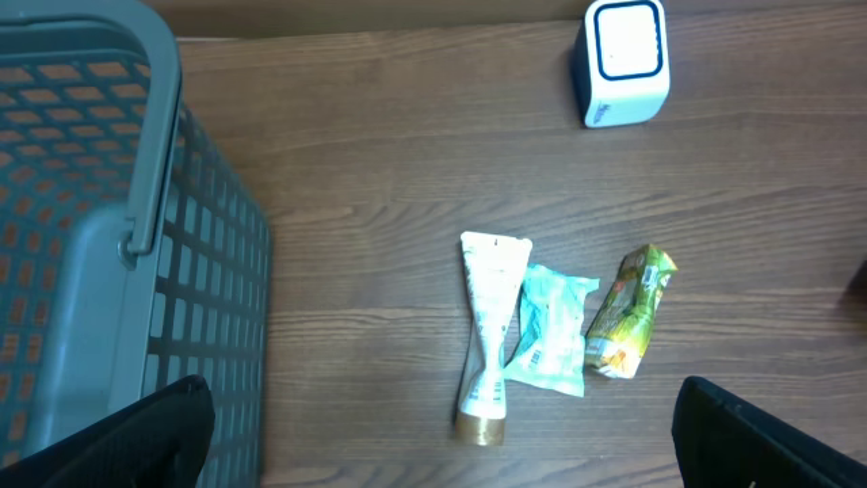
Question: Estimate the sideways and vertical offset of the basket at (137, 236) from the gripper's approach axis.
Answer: Aligning the claw with the basket at (137, 236) in the gripper frame takes 15.3 centimeters to the left and 2.2 centimeters down.

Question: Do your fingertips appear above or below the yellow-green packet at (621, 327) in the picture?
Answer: In the picture, the fingertips are below the yellow-green packet at (621, 327).

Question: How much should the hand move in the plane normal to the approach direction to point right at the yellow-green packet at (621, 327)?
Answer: The alignment correction needed for the yellow-green packet at (621, 327) in the end effector's frame is 17.9 centimeters to the right and 18.5 centimeters down.

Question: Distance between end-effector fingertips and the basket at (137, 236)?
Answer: It's 20.3 centimeters.

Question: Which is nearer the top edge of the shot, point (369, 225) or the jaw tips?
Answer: Point (369, 225) is nearer the top of the shot than the jaw tips.

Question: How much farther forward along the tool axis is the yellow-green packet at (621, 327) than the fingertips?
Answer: Roughly 27.5 centimeters.

